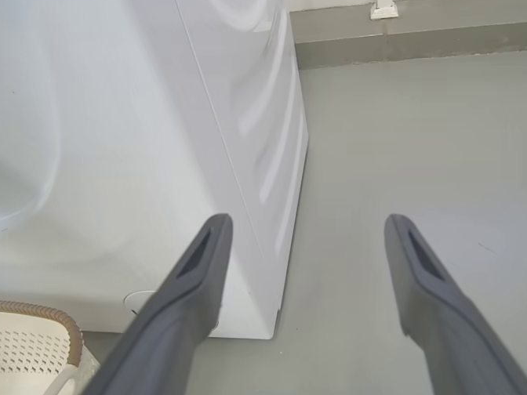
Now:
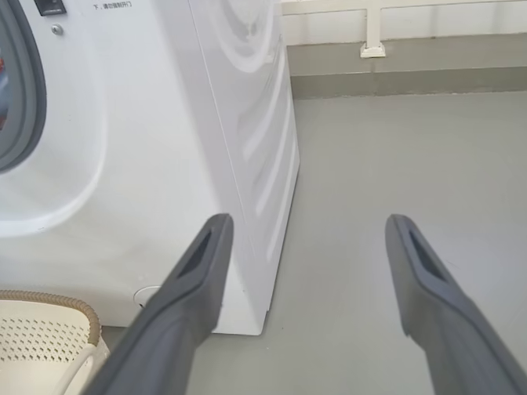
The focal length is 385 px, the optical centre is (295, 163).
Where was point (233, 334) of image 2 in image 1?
[240, 338]
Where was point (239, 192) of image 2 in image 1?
[237, 176]
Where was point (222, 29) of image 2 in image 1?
out of view
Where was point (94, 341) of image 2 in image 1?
[75, 361]
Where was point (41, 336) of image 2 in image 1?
[25, 347]
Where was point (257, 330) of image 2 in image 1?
[267, 333]
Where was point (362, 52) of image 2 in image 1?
[372, 13]
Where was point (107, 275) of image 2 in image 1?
[90, 279]
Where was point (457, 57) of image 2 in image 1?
[478, 14]
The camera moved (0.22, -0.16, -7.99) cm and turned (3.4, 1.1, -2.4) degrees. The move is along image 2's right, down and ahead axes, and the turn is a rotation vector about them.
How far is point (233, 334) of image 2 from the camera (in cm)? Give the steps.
Match in image 1: (240, 338)
Lens distortion: small
With the camera's turn undone = (240, 338) rotated by (-3.4, -1.1, 2.4) degrees = (223, 364)
Parallax in y = 364 - 334 = 30 px
Pixels from centre = 364 - 163 = 201 px
Depth = (focal length * move down - pixels from centre * move ahead) / parallax = (385 * (-0.16) - 201 * (-7.99)) / 30 = (-61.6 - (-1605.99)) / 30 = 1544.39 / 30 = 51.5 cm
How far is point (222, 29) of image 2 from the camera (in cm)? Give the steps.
Match in image 1: out of view, so can't triangulate
Depth: about 36.6 cm
